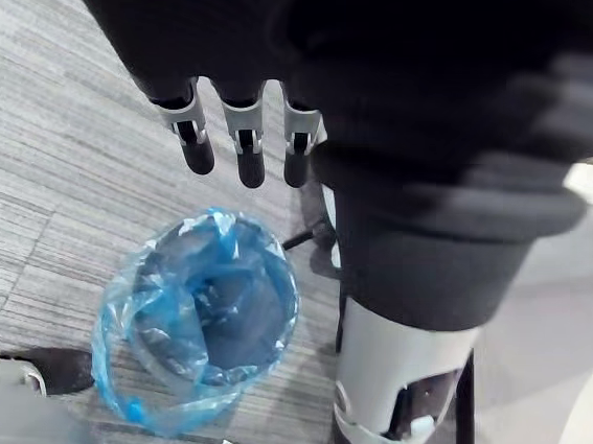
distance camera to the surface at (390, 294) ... 0.061 m
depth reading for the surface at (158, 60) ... 0.071 m
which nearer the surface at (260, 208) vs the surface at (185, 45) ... the surface at (185, 45)
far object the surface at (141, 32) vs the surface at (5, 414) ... the surface at (5, 414)
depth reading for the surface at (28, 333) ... 0.475 m
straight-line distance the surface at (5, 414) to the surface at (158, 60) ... 0.286 m
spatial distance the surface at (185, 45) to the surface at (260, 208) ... 0.651 m
